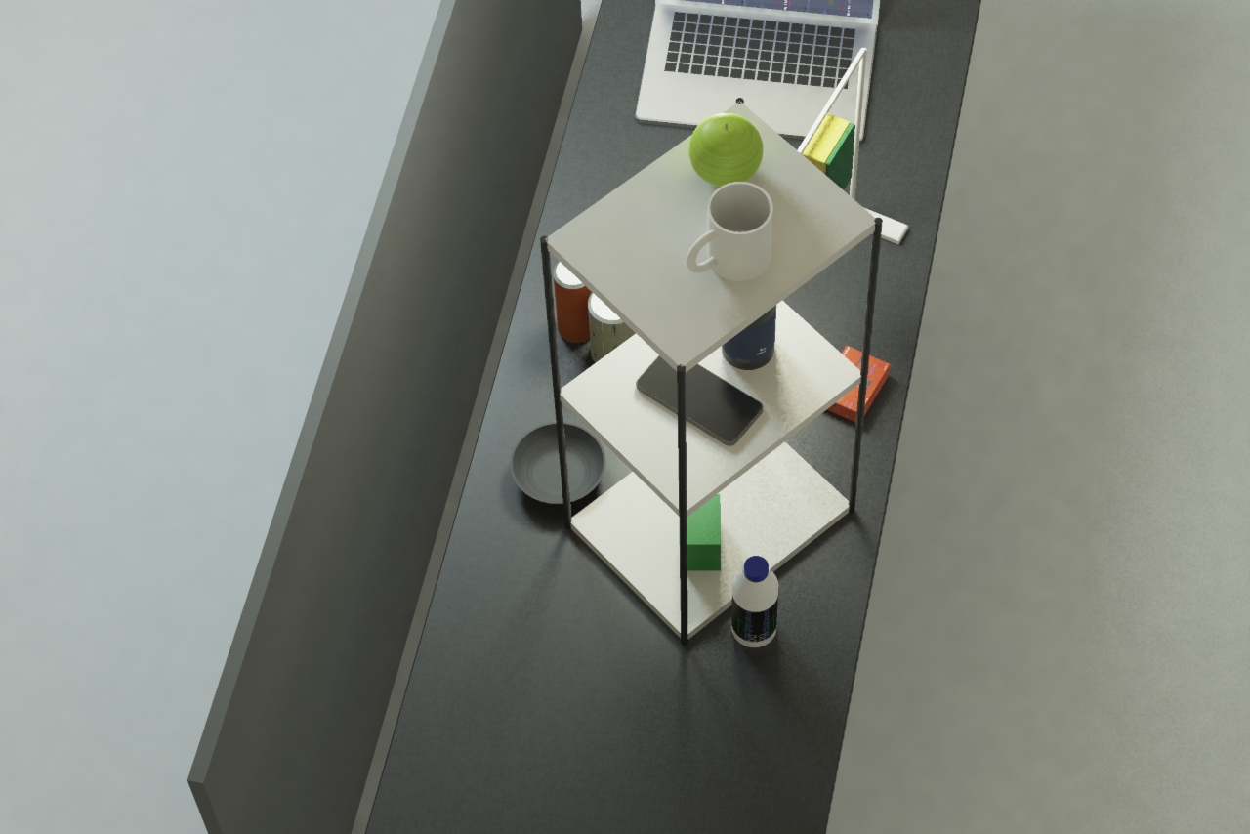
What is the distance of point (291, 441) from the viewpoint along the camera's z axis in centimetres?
436.5

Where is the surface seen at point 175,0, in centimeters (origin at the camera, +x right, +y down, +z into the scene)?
(-82.2, -76.2, 487.7)

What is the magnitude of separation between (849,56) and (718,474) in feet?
3.134

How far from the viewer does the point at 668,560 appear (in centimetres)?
338.9

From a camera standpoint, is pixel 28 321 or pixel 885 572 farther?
pixel 28 321

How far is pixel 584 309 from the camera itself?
3.521 meters

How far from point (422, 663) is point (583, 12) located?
6.025 feet

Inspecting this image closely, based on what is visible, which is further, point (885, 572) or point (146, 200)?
point (146, 200)

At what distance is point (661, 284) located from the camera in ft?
9.412

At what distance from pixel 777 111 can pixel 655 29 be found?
0.758ft

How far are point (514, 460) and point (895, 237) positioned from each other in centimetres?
62.7

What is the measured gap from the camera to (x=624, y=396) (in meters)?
3.157

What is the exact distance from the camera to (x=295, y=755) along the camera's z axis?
355.9 centimetres

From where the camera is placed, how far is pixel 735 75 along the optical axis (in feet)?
12.498

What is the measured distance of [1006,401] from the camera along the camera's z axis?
4.372 meters

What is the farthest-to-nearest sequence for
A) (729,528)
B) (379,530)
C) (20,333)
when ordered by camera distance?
(20,333) > (379,530) > (729,528)

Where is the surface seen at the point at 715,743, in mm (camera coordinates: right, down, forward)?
(111, 400, 3268)
